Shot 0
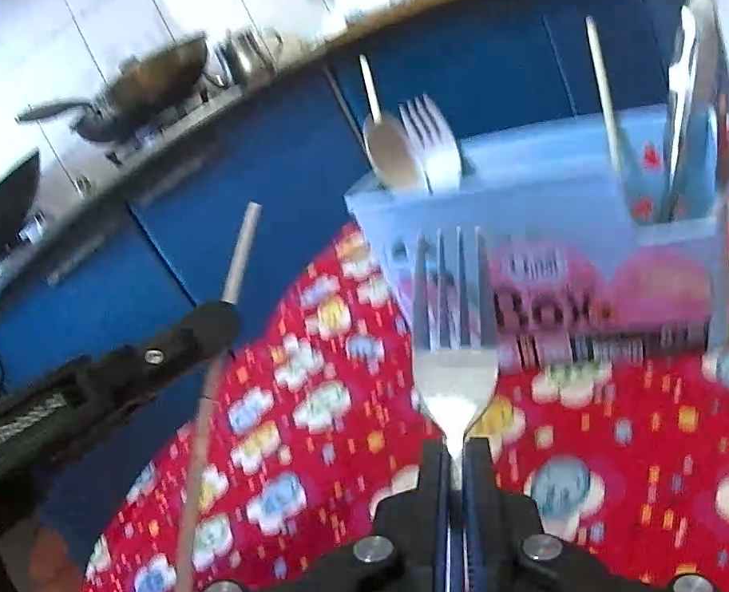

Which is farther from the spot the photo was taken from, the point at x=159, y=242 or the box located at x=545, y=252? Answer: point at x=159, y=242
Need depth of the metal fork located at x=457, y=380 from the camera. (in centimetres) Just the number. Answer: 13.2
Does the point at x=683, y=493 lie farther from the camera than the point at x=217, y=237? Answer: nope
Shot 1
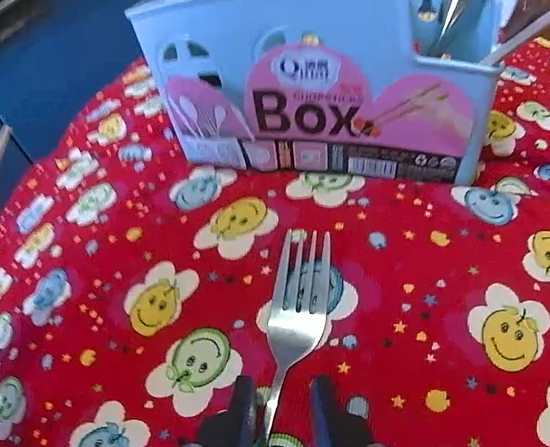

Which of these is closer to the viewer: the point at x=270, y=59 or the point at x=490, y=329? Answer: point at x=490, y=329
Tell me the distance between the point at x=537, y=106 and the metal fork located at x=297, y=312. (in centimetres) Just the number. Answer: 24.9
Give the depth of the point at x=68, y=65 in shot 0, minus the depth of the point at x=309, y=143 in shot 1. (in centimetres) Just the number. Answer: 77.4
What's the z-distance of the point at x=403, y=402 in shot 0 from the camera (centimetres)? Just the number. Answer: 27.7
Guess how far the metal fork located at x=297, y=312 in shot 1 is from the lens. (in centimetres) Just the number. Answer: 14.1
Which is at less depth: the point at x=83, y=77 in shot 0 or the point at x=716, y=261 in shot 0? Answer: point at x=716, y=261 in shot 0
